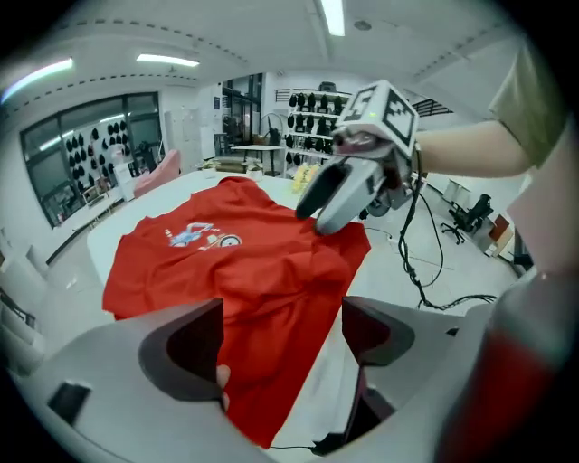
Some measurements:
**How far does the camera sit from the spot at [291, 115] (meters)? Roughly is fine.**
About 2.20 meters

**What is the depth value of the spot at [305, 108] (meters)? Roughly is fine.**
About 2.12 meters

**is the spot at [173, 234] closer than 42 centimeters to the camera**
Yes

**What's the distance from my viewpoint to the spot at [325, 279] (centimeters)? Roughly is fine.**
About 17 centimeters

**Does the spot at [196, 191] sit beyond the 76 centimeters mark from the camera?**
No

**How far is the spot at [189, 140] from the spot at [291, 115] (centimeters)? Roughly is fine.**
About 295 centimeters

